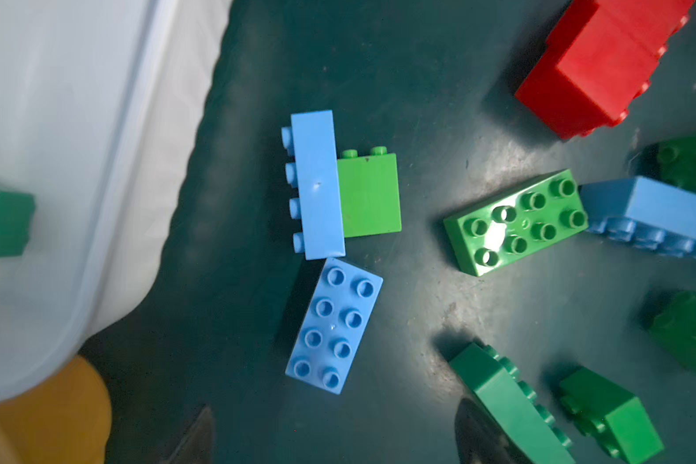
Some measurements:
Q1. Does the small green brick near <525, 220> have to shift right or left so it's in the horizontal middle of the photo?
A1. left

Q2. For the long green brick near <610, 414> to reach the location of the small green brick near <525, 220>, what distances along the camera's left/right, up/down and forward/back are needed? I need it in cm.
A2. 4.5 centimeters to the left, 9.6 centimeters up, 0.1 centimeters forward

Q3. Quick check: is the small green brick near <525, 220> more than 8 centimeters wide? Reply YES or NO.
A3. NO

Q4. Is the long green brick near <610, 414> narrow enough for fingers limited to a 4 centimeters opening? Reply YES or NO.
A4. YES

